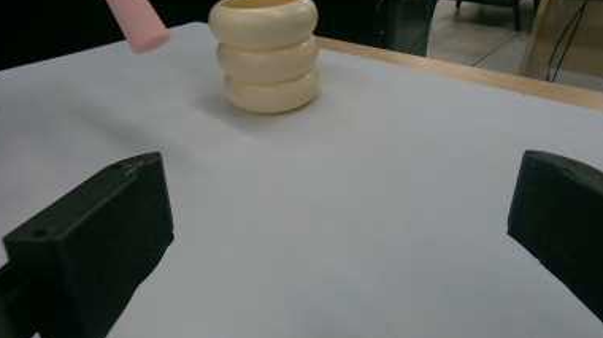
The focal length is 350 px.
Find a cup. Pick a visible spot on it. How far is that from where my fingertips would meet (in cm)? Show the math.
Where the fingertips would meet: at (342, 189), depth: about 11.2 cm
Cup: at (268, 49), depth: about 31.0 cm
Forward = object depth - fingertip depth = 31.0 - 11.2 = 19.8 cm
Right of the fingertips: about -5.0 cm
Down from the fingertips: about -11.4 cm
Distance = sqrt(forward^2 + right^2 + down^2) = sqrt(19.8^2 + (-5.0)^2 + (-11.4)^2) = 23.4 cm
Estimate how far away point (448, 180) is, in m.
0.253
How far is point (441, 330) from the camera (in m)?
0.163
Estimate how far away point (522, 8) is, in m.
3.290
